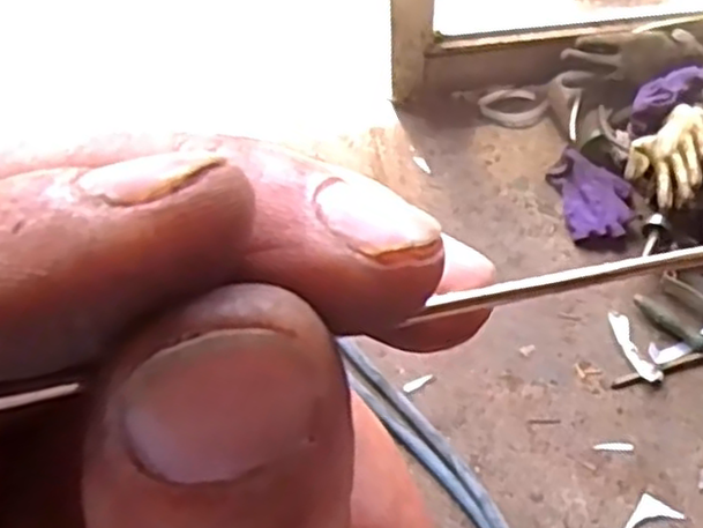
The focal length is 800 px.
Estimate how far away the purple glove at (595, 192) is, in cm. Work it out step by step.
Edges: (577, 149), (577, 246)
Actual size ≈ 13.2 cm
Apparent size = 246 - 149 = 97 px
Depth = focal length * actual size / apparent size = 800 * 13.2 / 97 = 108.9 cm
